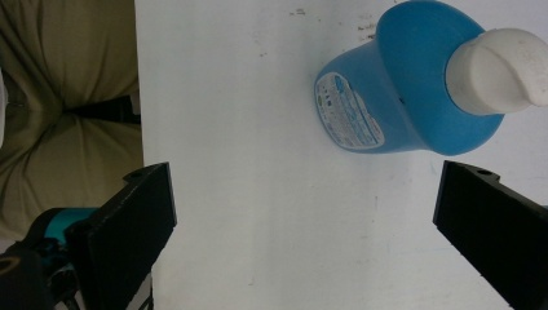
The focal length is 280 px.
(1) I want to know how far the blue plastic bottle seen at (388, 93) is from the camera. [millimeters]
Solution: 149
